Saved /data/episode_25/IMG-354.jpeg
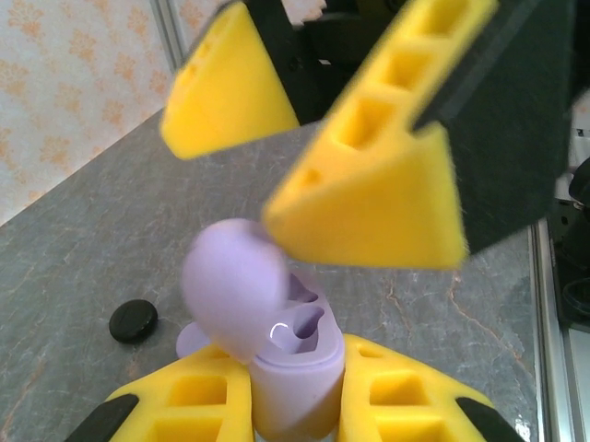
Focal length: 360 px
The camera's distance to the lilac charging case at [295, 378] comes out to 2.5 in.
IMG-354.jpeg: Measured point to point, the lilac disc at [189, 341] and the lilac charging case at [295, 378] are 12.6 in apart.
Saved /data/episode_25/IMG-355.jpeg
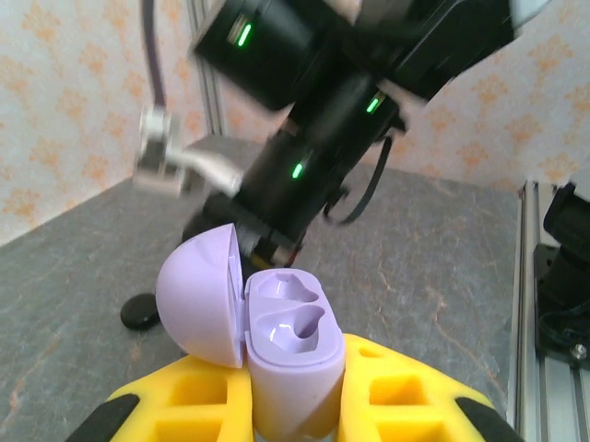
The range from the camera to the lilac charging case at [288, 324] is 3.0 in.
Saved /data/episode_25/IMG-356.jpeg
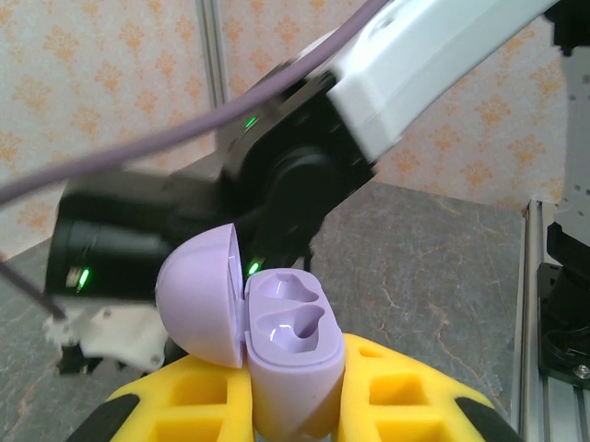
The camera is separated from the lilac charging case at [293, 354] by 2.7 in.
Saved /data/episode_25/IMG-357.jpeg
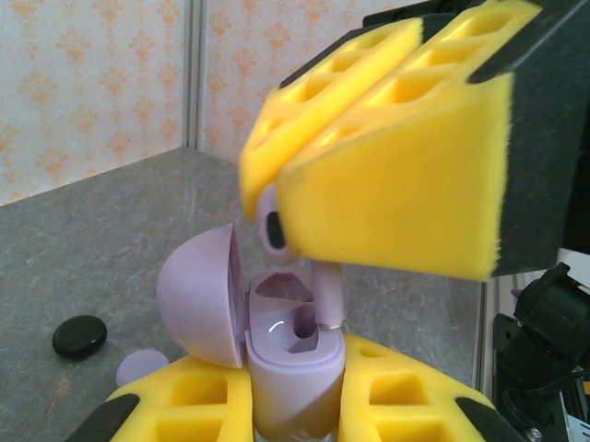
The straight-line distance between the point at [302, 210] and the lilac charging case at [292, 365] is 1.1 in.
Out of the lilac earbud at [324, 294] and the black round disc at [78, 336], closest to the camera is the lilac earbud.
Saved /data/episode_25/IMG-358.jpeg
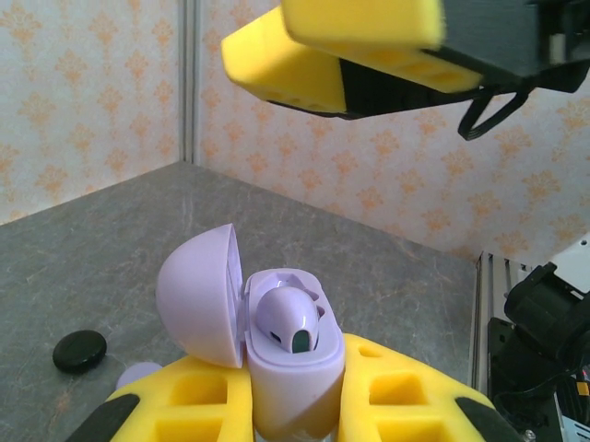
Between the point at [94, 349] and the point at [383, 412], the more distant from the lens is the point at [94, 349].
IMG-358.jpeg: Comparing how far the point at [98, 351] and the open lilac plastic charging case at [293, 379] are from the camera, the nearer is the open lilac plastic charging case at [293, 379].
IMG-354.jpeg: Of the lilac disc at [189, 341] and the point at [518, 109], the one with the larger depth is the lilac disc at [189, 341].
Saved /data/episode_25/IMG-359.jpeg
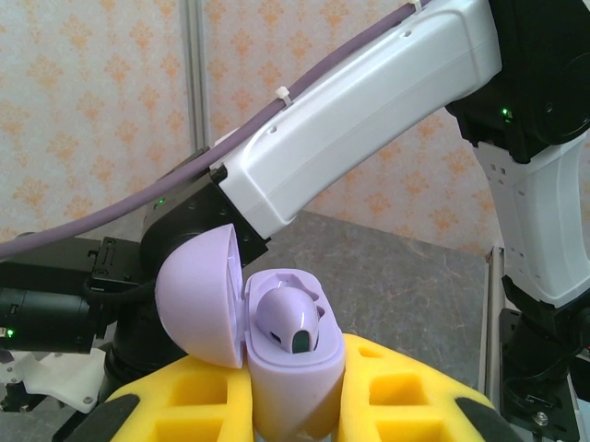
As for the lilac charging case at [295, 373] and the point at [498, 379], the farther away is the point at [498, 379].
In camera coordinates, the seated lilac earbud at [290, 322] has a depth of 2.7 in.
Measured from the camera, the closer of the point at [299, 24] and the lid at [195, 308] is the lid at [195, 308].
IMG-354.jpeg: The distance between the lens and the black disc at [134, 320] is 14.9 in.
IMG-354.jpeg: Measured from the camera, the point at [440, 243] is 2.7 in away.
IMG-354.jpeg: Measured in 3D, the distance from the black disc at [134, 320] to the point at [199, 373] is 13.8 in.
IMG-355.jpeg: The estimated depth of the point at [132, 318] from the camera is 16.2 in.
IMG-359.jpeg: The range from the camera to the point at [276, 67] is 31.2 in.
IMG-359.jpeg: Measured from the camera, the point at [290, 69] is 30.7 in away.
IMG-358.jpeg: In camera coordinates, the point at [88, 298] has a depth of 18.2 in.
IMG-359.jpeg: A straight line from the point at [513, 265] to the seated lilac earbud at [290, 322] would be 15.1 in long.
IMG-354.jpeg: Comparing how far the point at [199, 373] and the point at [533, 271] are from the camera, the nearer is the point at [199, 373].
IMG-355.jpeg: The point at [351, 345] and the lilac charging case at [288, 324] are 0.6 in apart.
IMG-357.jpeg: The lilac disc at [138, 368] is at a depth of 13.5 in.
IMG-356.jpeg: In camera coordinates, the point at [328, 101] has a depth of 6.4 in.
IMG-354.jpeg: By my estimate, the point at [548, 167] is 2.9 in from the camera.
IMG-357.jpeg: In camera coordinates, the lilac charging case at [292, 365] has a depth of 2.6 in.
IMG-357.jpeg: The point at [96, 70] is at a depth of 25.6 in.
